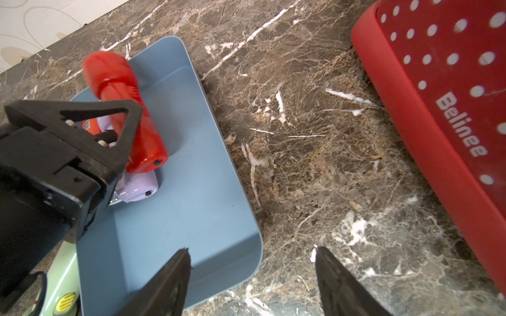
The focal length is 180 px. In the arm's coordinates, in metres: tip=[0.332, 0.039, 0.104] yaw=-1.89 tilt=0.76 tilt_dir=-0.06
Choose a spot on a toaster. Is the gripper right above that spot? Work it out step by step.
Toaster: pixel (451, 95)
Spot straight below the gripper: (274, 234)
Gap right in the picture ≈ 0.130 m
Gap up in the picture ≈ 0.094 m
Picture right, in the arm's axes = (cos(yaw), sin(yaw)) = (cos(-1.89), sin(-1.89)) = (-0.314, -0.949)
Picture up, in the arm's axes = (-sin(yaw), cos(yaw)) = (0.949, -0.314)
Move = gap right × picture right + gap up × picture up = 0.130 × (-0.314, -0.949) + 0.094 × (0.949, -0.314) = (0.048, -0.153) m
New position = tip + move = (0.332, 0.039) + (0.048, -0.153) = (0.380, -0.114) m
Length of the move = √(0.048² + (-0.153)²) = 0.160 m
Lined up (within 0.02 m)? 0.160 ≥ 0.02, so no
